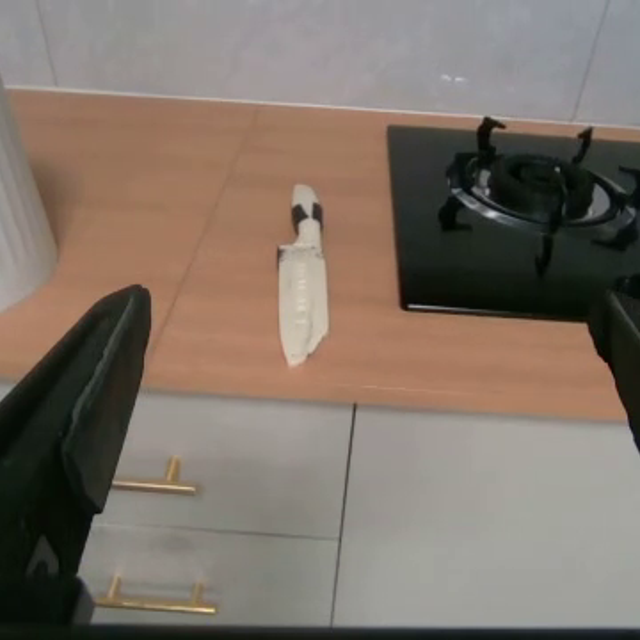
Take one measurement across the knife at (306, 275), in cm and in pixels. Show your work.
True span ≈ 4.2 cm
Endpoints: (277, 277), (325, 274)
Span in the image = √((325 - 277)² + (277 - 274)²) = 48 px
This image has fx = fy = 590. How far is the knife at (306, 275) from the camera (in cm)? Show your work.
Depth = focal length × true span / span in the image = 590 × 4.2 / 48 = 51.6 cm
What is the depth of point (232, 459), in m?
0.520
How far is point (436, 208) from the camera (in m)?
0.643
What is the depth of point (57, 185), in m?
0.637
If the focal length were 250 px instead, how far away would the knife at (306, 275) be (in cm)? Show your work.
Depth = focal length × true span / span in the image = 250 × 4.2 / 48 = 21.9 cm
